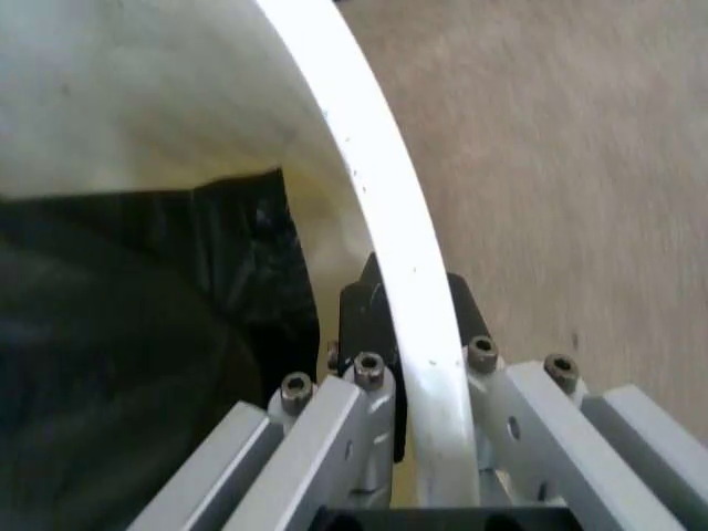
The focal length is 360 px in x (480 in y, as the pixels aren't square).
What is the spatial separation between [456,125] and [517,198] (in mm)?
90

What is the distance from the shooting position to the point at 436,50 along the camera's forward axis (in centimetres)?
41.5

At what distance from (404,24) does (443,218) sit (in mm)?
180

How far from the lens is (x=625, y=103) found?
37.7 cm

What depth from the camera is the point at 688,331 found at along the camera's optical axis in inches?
13.86

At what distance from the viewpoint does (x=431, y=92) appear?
413 mm

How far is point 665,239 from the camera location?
0.362 metres

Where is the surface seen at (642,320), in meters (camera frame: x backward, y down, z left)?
(-0.359, 0.040, -0.296)

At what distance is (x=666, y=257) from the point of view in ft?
1.182

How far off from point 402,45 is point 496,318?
258 mm

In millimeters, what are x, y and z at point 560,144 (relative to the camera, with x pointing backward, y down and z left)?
(-385, -100, -227)

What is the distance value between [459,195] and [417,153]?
0.060m

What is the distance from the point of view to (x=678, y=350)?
13.86 inches

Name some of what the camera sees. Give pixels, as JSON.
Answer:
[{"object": "round cream-white plastic trash bin", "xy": [382, 238]}]

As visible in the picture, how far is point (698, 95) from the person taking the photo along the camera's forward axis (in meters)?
0.367
